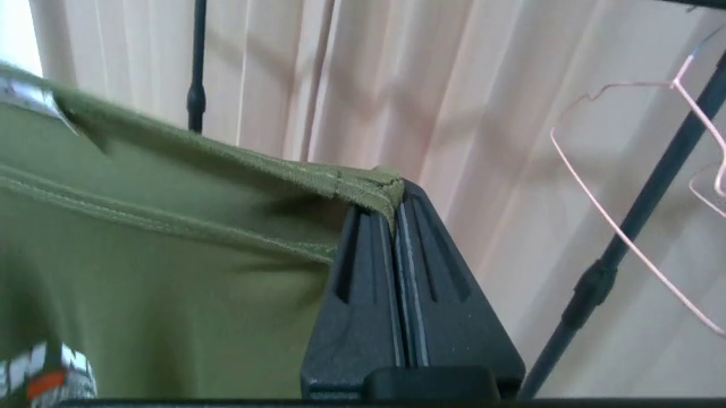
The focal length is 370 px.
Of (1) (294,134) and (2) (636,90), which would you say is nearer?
(2) (636,90)

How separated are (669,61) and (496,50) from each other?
0.838 feet

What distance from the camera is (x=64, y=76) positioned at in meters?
1.172

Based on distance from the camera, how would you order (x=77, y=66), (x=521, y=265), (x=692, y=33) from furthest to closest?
1. (x=77, y=66)
2. (x=521, y=265)
3. (x=692, y=33)

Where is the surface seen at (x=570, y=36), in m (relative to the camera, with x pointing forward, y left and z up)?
(0.583, -0.335, 0.273)

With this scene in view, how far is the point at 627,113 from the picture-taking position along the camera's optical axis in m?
0.594

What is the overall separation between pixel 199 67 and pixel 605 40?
826 mm

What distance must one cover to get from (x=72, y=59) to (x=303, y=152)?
852 mm

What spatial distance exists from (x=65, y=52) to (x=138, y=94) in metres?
0.346

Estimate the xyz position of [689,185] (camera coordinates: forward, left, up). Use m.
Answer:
(0.599, -0.542, 0.035)

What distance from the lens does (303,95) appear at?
83.8cm

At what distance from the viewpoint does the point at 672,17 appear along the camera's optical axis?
1.728ft

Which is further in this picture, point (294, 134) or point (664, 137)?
point (294, 134)

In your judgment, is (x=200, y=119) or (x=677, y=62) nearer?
(x=677, y=62)

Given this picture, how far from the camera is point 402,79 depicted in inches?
28.22

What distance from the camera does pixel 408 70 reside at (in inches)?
27.49

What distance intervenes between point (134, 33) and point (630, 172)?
1.187 metres

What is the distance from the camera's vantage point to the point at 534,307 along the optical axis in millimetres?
793

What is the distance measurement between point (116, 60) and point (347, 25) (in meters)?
0.750

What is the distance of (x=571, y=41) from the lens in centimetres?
58.5

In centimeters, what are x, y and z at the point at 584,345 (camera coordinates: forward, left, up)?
(78.0, -47.8, -29.9)

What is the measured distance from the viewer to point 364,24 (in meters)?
0.703

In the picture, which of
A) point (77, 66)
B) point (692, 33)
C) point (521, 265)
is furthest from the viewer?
point (77, 66)
